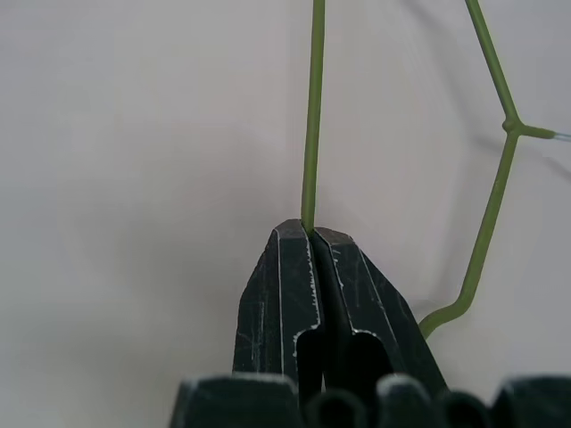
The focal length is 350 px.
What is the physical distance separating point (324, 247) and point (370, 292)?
15 mm

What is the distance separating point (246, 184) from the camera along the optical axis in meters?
0.133

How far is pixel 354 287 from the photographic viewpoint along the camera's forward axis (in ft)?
0.213

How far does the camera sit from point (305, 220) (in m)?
0.105

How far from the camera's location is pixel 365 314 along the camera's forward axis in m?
0.061

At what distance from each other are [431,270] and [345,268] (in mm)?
80

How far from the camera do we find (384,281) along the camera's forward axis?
0.223ft

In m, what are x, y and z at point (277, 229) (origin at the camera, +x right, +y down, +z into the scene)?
(-0.001, 0.004, 0.080)

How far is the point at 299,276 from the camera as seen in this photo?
6.6 cm

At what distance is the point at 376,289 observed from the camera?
6.6 centimetres

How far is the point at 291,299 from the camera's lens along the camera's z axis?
0.203ft

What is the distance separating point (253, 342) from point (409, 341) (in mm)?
26

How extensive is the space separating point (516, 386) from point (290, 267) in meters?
0.039

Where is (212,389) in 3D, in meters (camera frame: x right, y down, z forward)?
(-0.010, 0.025, 0.049)

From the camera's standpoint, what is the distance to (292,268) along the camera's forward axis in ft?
0.222

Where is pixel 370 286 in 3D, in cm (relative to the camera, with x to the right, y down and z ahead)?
(1.7, 1.4, 6.6)
